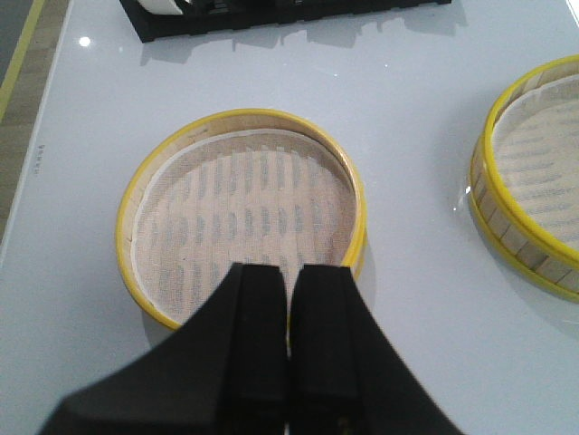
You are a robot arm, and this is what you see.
Q1. is the point at (239,120) closer than 0.8 m to the camera
A1. yes

Q2. Of the point at (419,27) and the point at (224,150), which one is farther from the camera?
A2. point at (419,27)

Q3. Tell me how far into the scene the point at (139,381) sits, measured from the camera. Answer in metres. Number only.
A3. 0.068

Q4. Depth order question: does the point at (52,128) come after the point at (249,229) going away from the camera?
A4. yes

